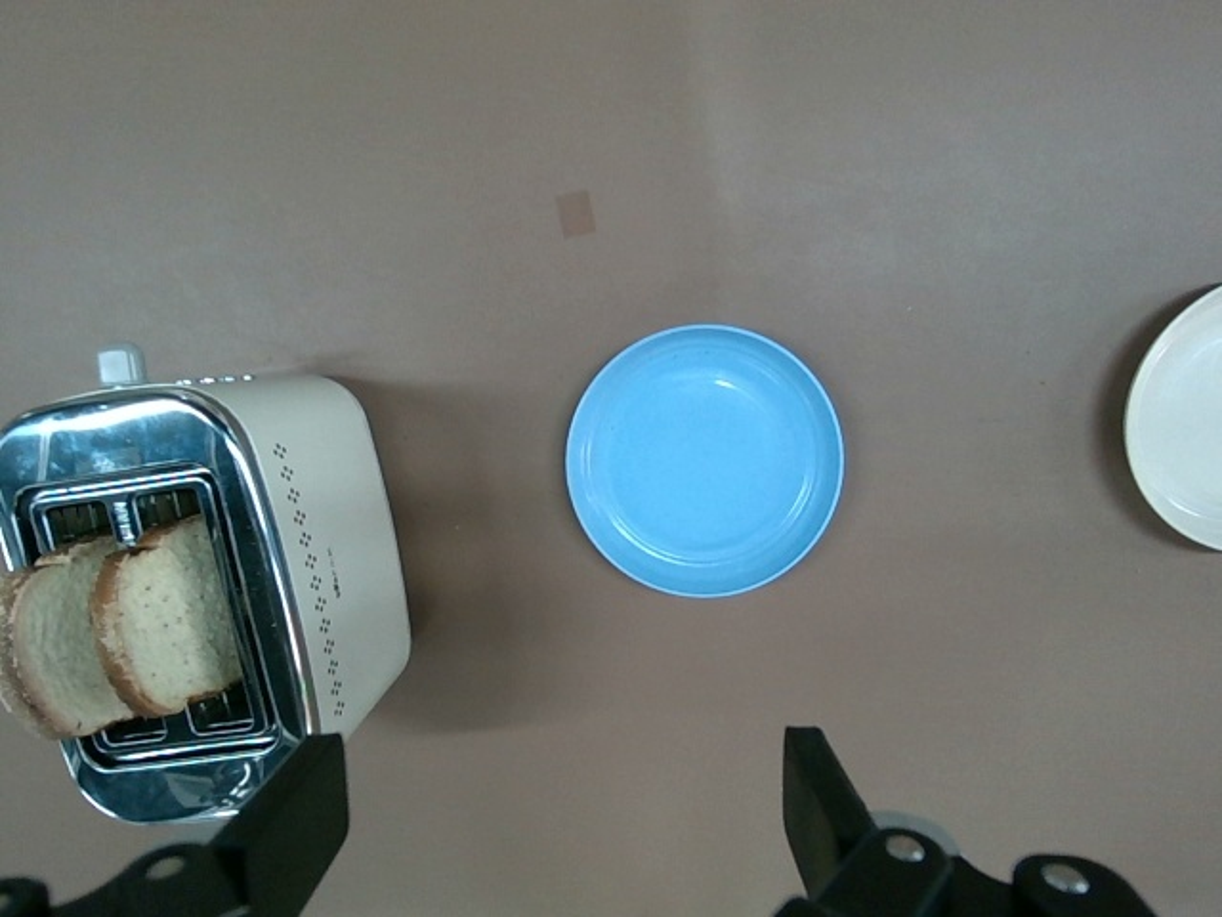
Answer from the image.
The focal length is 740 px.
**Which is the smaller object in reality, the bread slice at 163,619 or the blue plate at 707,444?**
the bread slice

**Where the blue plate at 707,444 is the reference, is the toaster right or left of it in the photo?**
left

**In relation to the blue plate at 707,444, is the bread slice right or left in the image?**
left

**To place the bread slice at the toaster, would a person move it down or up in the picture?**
up

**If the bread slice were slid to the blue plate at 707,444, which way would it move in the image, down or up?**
up

